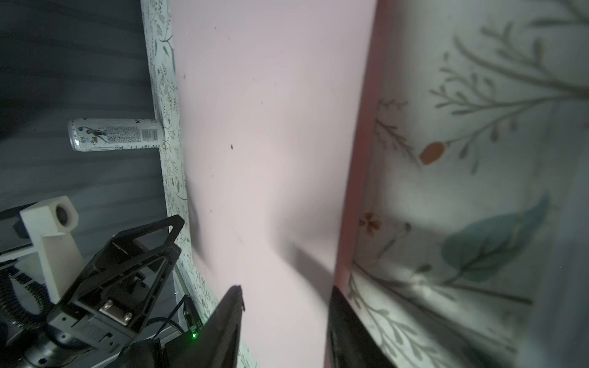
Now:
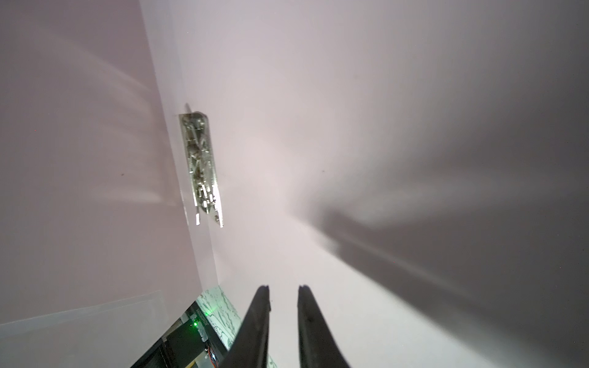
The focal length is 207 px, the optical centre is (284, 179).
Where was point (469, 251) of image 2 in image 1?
[393, 217]
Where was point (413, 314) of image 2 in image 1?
[364, 282]
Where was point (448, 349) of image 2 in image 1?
[388, 311]
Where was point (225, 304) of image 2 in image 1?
hidden
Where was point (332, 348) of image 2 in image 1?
on the gripper
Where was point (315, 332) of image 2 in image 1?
on the gripper
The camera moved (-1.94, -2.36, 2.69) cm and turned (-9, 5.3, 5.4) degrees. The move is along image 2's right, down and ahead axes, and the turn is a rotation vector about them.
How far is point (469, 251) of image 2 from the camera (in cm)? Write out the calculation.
Same point in image 1: (393, 217)
Lens distortion: small
Without the rotation = (393, 217) rotated by (9, -5.3, -5.4) degrees = (370, 174)
Parallax in x = 370 − 469 = -99 px
Pixels from centre = 370 − 284 = 86 px
Depth = (focal length × move right − pixels from centre × move ahead) ÷ parallax = (207 × (-1.94) − 86 × 2.69) ÷ (-99) = (-401.58 − 231.34) ÷ (-99) = -632.92 ÷ (-99) = 6.4 cm
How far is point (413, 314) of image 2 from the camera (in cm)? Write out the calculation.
Same point in image 1: (364, 282)
Lens distortion: small, but non-square pixels can throw off triangulation
Estimated depth ≈ 8.3 cm
